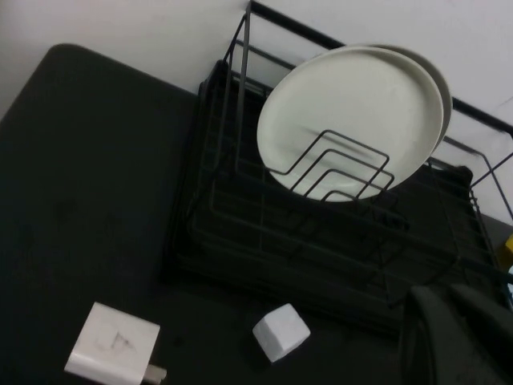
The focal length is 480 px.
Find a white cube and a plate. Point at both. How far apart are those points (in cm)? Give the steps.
White cube: at (280, 332), depth ≈ 43.3 cm
Plate: at (357, 106), depth ≈ 52.6 cm
Difference across the image ≈ 23.7 cm
Depth difference = 52.6 - 43.3 = 9.3 cm
Straight-line distance = sqrt(difference across the image^2 + depth difference^2) = sqrt(23.7^2 + 9.3^2) = 25.5 cm
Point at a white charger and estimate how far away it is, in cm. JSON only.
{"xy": [111, 353], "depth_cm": 35.3}
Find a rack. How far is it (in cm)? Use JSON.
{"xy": [346, 261], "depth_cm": 55.3}
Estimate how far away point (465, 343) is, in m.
0.08
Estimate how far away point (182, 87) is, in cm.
72.6
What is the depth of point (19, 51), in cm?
70.4
